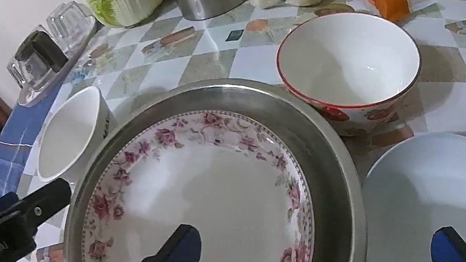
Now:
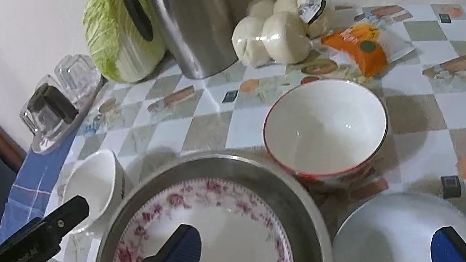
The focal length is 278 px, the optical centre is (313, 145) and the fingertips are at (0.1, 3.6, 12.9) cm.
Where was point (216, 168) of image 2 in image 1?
[217, 100]
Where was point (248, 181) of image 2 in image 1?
[255, 115]
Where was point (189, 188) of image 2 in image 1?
[183, 122]
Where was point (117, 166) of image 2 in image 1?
[102, 104]
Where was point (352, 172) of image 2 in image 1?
[382, 107]
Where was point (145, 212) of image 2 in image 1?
[128, 152]
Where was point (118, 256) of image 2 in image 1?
[93, 205]
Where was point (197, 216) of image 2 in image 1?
[191, 156]
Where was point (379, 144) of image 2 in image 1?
[412, 80]
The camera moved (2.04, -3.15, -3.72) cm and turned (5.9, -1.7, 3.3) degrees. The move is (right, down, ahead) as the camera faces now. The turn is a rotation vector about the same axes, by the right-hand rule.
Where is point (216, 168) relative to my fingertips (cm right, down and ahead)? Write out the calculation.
Match in image 1: (217, 100)
Lens distortion: too large to triangulate
Estimated depth ≈ 24.8 cm
Right of the camera ≈ -9.0 cm
Down from the camera ≈ 2.1 cm
From the fingertips = (right, down, depth) − fingertips = (-9.0, 2.1, 24.8) − (0.1, 3.6, 12.9) = (-9.1, -1.5, 11.9) cm
Between the fingers? no
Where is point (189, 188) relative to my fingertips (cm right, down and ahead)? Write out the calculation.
Match in image 1: (183, 122)
Lens distortion: too large to triangulate
Estimated depth ≈ 24.1 cm
Right of the camera ≈ -11.7 cm
Down from the camera ≈ 4.0 cm
From the fingertips = (right, down, depth) − fingertips = (-11.7, 4.0, 24.1) − (0.1, 3.6, 12.9) = (-11.8, 0.4, 11.2) cm
Between the fingers? no
